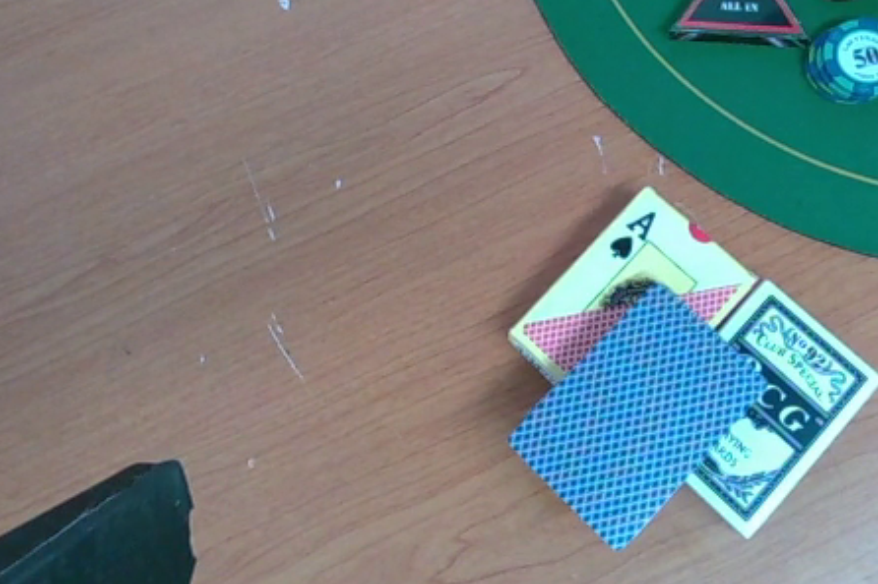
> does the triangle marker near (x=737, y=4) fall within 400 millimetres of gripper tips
yep
